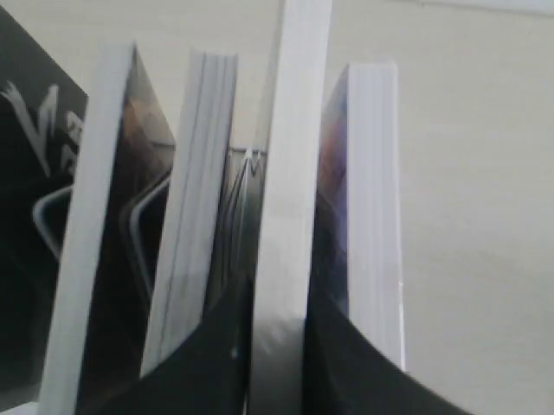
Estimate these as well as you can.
[INFO] the spot at [277, 252] z-depth (m): 0.09
[INFO] the spot at [359, 222] vs the spot at [461, 264] farther: spot at [461, 264]
[INFO] dist the spot at [454, 17] to the spot at [359, 222] (m): 0.34
[INFO] the spot at [170, 51] range from camera (m): 0.38
[INFO] the spot at [351, 82] observed depth (m): 0.15
[INFO] point-to-point distance the spot at [170, 51]–the spot at [351, 82] (m): 0.28
[INFO] line length the spot at [392, 169] to the spot at [461, 264] (m): 0.25
[INFO] farther item, the spot at [454, 17] vs the spot at [392, 169]: spot at [454, 17]
